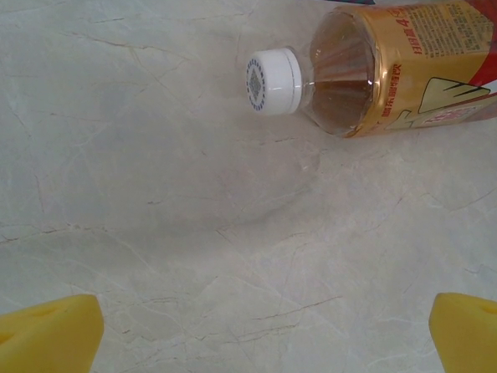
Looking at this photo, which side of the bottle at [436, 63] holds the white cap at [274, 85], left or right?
left
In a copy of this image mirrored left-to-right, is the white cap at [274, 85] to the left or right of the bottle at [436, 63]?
right
